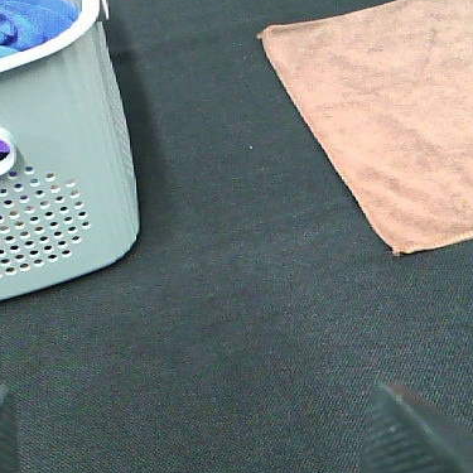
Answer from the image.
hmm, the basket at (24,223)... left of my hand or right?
left
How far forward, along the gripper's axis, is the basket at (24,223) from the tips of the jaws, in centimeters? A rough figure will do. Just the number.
30
